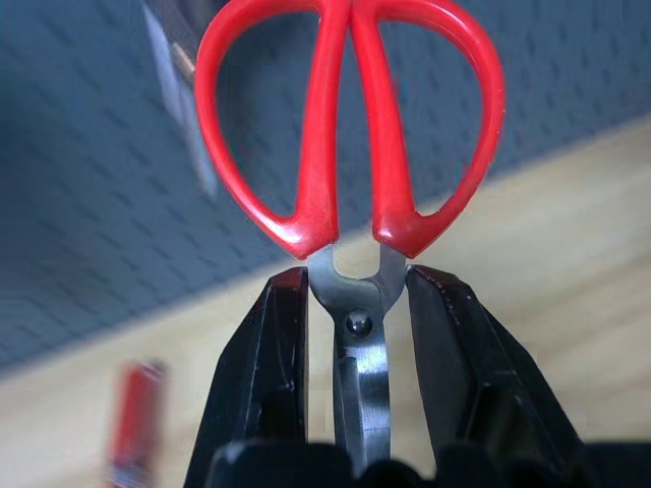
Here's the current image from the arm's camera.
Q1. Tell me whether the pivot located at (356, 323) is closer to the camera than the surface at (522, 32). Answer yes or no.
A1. Yes

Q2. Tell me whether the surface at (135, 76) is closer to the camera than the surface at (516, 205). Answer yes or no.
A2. Yes

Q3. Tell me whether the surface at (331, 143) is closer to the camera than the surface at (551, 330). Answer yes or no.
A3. Yes

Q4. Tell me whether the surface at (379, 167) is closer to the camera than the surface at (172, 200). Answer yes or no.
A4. Yes

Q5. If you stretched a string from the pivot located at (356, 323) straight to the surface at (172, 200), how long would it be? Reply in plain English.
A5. The pivot located at (356, 323) and the surface at (172, 200) are 20.5 centimetres apart.

